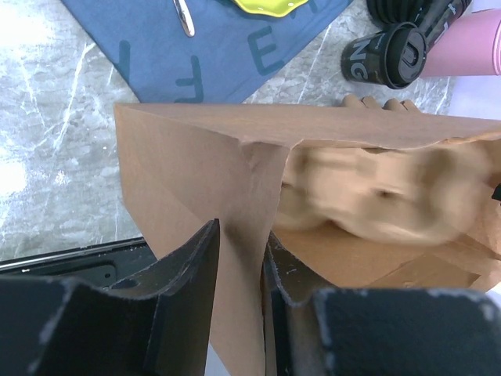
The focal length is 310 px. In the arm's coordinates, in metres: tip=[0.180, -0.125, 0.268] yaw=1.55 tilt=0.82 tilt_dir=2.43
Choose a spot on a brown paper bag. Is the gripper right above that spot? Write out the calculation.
Brown paper bag: pixel (199, 164)
Going straight down, the gripper lands at: (121, 152)
Error right in the picture ≈ -0.008 m (measured in the arm's xy plane; from this camera angle, the point appears right of the landing spot)
Error up in the picture ≈ 0.028 m (measured in the arm's xy plane; from this camera angle, the point appears below the landing spot)
Picture right, in the arm's axes = (cos(yaw), sin(yaw)) = (cos(1.55), sin(1.55)) = (0.021, 1.000)
Picture up, in the arm's axes = (-sin(yaw), cos(yaw)) = (-1.000, 0.021)
Move = error right × picture right + error up × picture up = -0.008 × (0.021, 1.000) + 0.028 × (-1.000, 0.021) = (-0.028, -0.007) m
Target = tip + move = (0.180, -0.125) + (-0.028, -0.007) = (0.152, -0.132) m
Distance to move = √((-0.028)² + (-0.007)²) = 0.029 m
Lined up (within 0.02 m)? 0.029 ≥ 0.02, so no
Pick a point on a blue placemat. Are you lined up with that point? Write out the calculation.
Blue placemat: pixel (237, 48)
Going straight down, the gripper lands at: (121, 152)
Error right in the picture ≈ 0.151 m
Error up in the picture ≈ 0.122 m
Picture right, in the arm's axes = (cos(yaw), sin(yaw)) = (cos(1.55), sin(1.55)) = (0.021, 1.000)
Picture up, in the arm's axes = (-sin(yaw), cos(yaw)) = (-1.000, 0.021)
Move = error right × picture right + error up × picture up = 0.151 × (0.021, 1.000) + 0.122 × (-1.000, 0.021) = (-0.119, 0.154) m
Target = tip + move = (0.180, -0.125) + (-0.119, 0.154) = (0.061, 0.029) m
Distance to move = √((-0.119)² + 0.154²) = 0.195 m
Lined up (within 0.02 m)? 0.195 ≥ 0.02, so no
